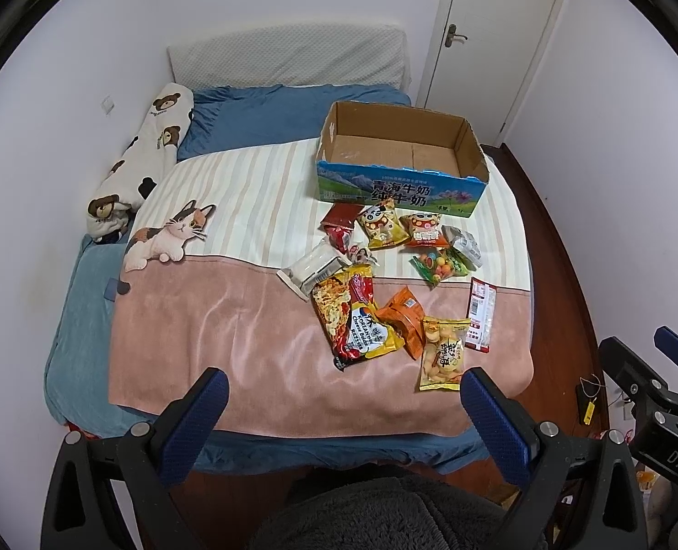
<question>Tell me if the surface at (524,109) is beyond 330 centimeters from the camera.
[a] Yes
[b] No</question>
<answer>[b] No</answer>
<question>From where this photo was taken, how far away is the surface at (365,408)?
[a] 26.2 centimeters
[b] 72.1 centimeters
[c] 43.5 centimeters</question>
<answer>[c] 43.5 centimeters</answer>
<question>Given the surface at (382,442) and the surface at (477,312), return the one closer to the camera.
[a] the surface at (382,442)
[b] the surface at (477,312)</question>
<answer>[b] the surface at (477,312)</answer>
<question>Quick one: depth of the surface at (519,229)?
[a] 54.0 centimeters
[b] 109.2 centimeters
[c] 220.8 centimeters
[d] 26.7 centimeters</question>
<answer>[a] 54.0 centimeters</answer>
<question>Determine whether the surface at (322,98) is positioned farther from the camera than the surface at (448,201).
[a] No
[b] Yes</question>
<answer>[b] Yes</answer>
